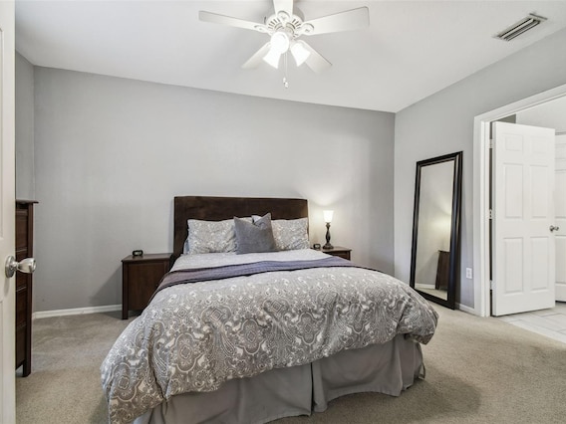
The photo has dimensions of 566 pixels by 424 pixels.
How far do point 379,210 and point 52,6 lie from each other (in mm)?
4115

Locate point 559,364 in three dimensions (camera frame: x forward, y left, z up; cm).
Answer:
(203, -206, -114)

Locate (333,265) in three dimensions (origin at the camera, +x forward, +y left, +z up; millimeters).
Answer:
(2105, -381, -400)

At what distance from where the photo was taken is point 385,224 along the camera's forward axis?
4.29m

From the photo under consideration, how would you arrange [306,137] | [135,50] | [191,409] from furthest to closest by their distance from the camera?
[306,137] > [135,50] > [191,409]

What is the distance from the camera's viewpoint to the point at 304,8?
213cm

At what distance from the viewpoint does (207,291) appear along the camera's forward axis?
1.55 meters

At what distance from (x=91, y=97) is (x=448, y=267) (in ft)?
14.9

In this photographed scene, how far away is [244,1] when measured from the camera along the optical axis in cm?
206

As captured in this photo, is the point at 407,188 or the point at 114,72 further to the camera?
the point at 407,188

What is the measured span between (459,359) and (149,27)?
143 inches

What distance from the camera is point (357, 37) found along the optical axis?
244cm

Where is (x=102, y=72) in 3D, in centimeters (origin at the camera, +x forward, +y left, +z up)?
(315, 198, 154)

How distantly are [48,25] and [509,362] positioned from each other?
453 centimetres

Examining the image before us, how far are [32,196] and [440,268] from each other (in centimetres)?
469

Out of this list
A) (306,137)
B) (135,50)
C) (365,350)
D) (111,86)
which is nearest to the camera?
(365,350)

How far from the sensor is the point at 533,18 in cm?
214

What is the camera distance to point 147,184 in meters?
3.37

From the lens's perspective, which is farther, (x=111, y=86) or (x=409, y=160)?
(x=409, y=160)

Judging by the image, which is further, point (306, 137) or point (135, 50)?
point (306, 137)

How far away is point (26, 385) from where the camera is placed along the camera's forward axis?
1.90 metres

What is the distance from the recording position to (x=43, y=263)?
307 centimetres

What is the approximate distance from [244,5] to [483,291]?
3.51 m
